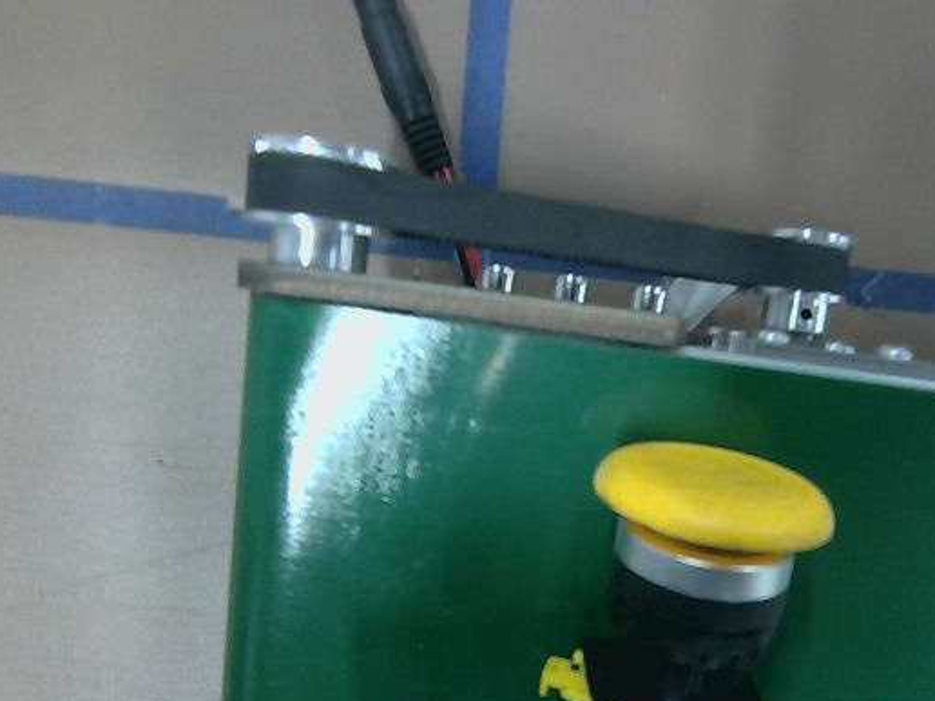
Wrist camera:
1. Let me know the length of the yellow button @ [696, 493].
That's around 4.1 centimetres.
